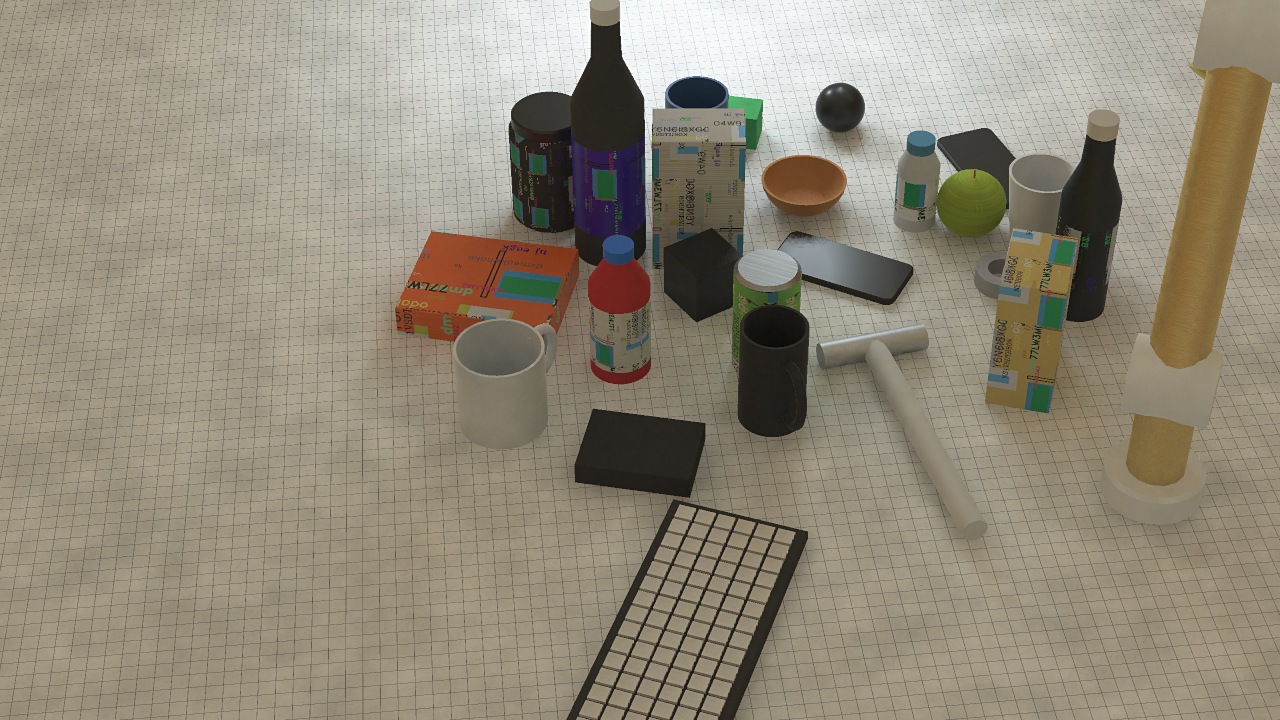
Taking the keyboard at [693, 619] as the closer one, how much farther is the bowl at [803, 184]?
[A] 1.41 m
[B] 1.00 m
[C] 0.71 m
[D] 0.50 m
[D] 0.50 m
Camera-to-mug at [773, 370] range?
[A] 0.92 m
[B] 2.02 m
[B] 2.02 m
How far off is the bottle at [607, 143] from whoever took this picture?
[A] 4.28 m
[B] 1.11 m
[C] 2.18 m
[C] 2.18 m
